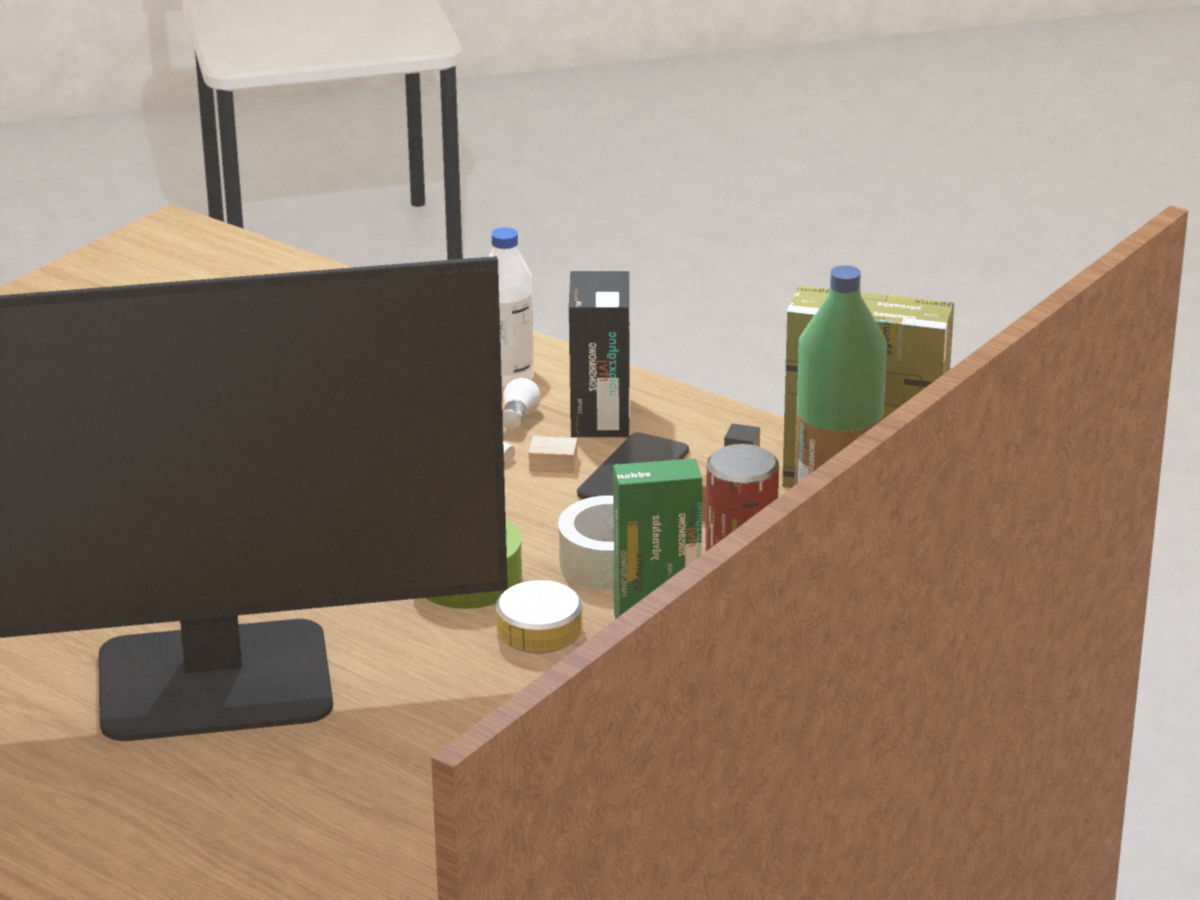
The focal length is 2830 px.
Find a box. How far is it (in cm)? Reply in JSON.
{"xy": [653, 526], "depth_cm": 273.8}
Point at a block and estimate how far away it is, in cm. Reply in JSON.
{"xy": [553, 454], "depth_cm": 305.9}
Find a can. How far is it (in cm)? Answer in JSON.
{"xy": [738, 488], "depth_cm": 284.6}
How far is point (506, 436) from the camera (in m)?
3.140
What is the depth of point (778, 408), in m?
4.645
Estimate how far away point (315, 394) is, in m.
2.587
